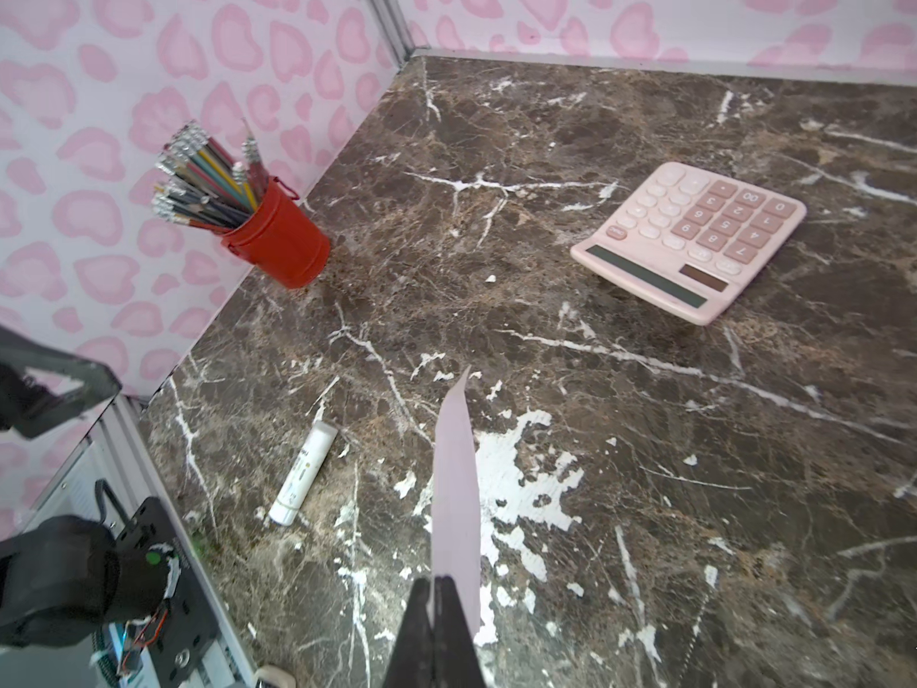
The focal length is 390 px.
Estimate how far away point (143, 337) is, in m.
0.606
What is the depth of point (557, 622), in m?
0.273
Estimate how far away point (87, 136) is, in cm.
47.4
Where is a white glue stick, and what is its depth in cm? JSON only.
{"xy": [313, 452], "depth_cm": 39.0}
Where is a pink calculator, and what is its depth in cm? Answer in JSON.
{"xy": [699, 227], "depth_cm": 31.8}
